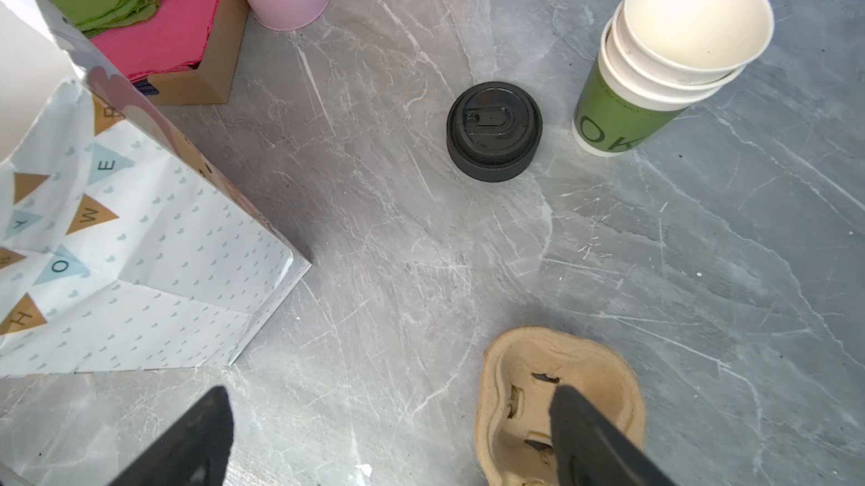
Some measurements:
Prompt: Would shifting the gripper slightly rightward, as seen by the camera, bring it nearer to the brown pulp cup carrier at <536, 358>?
Response: Yes

Prompt: If this photo were mirrored left to right, would the part of the white paper gift bag at <70, 246> end up on the left half?
Response: No

